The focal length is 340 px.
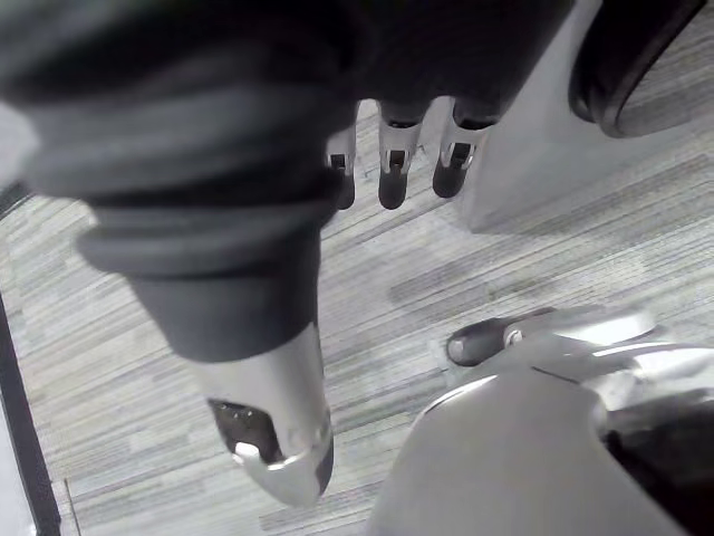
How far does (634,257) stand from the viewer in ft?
1.725

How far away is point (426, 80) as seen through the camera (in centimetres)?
6.5

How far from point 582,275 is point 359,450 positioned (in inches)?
19.09

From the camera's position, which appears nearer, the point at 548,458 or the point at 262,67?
the point at 262,67

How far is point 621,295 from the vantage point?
52.9cm

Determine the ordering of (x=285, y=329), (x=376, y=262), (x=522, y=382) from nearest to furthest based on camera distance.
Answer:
(x=285, y=329)
(x=522, y=382)
(x=376, y=262)

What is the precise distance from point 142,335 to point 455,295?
2.302 ft

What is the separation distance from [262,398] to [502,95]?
0.085m

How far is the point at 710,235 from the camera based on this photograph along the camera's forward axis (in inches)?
19.82

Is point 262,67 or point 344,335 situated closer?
point 262,67

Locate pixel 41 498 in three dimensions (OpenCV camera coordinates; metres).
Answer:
(-0.747, 0.535, 0.802)

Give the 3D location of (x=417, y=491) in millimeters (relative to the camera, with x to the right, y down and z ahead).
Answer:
(32, 98, 155)

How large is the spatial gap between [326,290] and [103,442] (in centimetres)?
67.1

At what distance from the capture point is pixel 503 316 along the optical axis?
0.567 metres

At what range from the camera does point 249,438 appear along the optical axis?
2.69 inches

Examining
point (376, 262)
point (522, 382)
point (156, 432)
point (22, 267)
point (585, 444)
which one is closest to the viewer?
point (585, 444)

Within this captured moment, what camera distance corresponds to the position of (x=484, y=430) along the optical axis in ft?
0.543

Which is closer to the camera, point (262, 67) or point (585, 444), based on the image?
point (262, 67)

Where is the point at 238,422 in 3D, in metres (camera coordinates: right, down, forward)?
(-0.021, 0.028, 0.065)

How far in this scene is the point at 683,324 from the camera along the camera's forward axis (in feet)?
1.663

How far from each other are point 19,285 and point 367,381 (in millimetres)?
1007

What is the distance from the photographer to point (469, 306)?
1.904ft

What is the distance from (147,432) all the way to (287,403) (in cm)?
88.7
